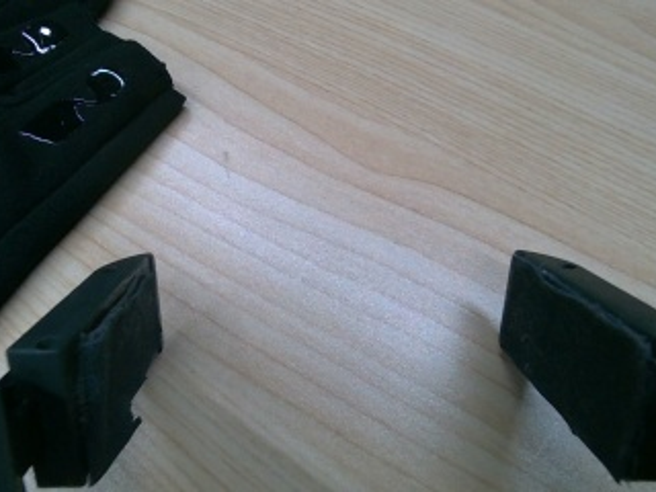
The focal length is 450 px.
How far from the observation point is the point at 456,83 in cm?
14.8

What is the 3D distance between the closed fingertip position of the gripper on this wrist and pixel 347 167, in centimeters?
3.3

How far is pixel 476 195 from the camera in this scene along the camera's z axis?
0.126 m

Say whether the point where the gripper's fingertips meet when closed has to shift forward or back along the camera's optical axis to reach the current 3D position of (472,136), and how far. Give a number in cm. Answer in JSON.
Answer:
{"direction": "forward", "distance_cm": 2.4}

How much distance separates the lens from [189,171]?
4.84 inches

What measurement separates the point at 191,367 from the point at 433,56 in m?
0.126

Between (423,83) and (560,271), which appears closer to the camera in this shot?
(560,271)

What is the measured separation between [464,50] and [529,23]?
3.1 cm

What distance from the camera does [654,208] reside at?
129 mm

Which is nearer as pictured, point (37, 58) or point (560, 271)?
point (560, 271)

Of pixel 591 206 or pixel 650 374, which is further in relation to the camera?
pixel 591 206

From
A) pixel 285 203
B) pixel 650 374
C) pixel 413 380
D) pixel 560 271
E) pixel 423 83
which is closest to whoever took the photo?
pixel 650 374

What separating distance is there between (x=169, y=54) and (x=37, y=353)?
122mm

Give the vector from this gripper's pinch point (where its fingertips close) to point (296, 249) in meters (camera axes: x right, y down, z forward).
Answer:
(-0.008, -0.006, 0.001)

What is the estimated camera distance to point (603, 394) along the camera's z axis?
67 mm

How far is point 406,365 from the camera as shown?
101 mm

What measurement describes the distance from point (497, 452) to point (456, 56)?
0.123 metres

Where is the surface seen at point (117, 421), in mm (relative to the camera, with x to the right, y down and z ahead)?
(-33, 28, 68)

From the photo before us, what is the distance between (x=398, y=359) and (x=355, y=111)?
0.077m

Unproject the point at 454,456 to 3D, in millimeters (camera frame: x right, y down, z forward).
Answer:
(26, 43, 93)

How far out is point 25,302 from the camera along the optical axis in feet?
0.331

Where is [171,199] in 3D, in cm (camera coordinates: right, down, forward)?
(-4.3, -1.3, 11.8)

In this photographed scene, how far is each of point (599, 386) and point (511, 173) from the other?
7.7 cm

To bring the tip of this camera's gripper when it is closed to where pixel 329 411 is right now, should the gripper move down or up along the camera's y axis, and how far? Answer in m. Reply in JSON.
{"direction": "down", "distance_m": 0.029}

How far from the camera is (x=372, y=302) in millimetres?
108

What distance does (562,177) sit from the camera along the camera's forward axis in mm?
132

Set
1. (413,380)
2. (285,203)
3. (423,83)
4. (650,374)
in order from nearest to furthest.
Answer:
(650,374) → (413,380) → (285,203) → (423,83)
